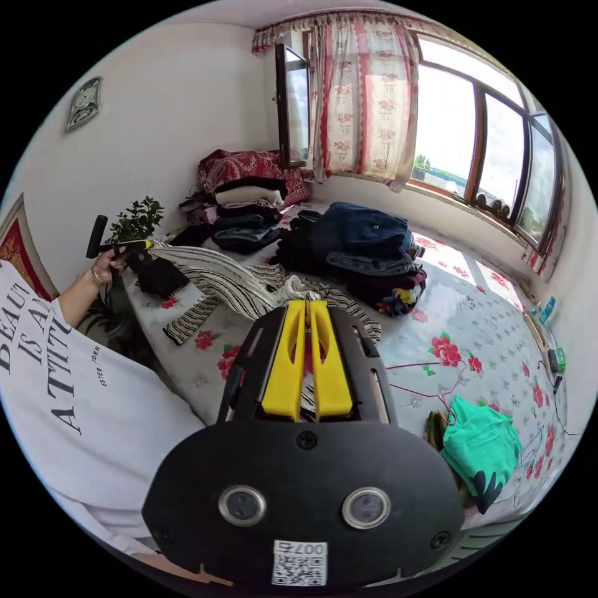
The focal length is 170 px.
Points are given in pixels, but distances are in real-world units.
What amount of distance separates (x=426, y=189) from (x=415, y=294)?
1.468m

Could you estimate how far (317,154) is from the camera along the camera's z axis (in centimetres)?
141.8

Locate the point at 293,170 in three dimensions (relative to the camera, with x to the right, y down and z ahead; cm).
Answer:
(-5.3, -142.9, 156.0)

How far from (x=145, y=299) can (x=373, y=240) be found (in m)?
1.135

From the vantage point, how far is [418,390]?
1.394 ft

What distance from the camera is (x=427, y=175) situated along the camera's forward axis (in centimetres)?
117.5

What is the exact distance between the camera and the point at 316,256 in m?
0.749

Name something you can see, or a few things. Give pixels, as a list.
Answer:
- bed [497,337]

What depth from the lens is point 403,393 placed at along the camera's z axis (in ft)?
1.402

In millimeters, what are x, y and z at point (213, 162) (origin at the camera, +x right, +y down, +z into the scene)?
(-780, -1284, 1165)

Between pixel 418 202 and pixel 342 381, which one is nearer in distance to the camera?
pixel 342 381

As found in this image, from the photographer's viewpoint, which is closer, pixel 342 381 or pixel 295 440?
pixel 295 440

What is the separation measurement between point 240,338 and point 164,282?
0.529 meters

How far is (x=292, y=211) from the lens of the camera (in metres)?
1.544

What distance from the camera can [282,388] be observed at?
65mm

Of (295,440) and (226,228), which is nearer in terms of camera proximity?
(295,440)

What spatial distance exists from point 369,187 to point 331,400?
1.954m

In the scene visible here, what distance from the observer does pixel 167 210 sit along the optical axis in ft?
3.904
